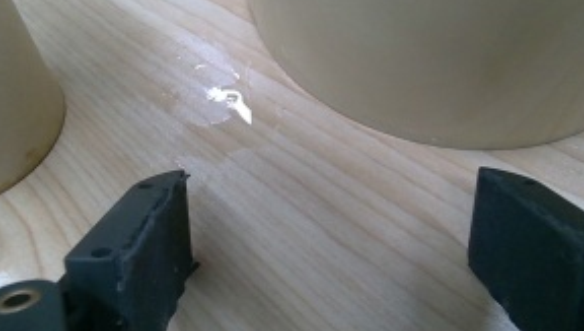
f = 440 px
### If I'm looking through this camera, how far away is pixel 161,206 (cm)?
7.5 cm

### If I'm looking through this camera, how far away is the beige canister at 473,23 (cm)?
8.7 cm

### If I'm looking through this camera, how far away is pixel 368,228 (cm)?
11.0 cm

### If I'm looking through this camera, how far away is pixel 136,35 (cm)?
14.4 cm

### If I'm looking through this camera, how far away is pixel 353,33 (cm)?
10.2 cm

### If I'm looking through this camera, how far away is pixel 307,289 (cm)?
10.2 cm

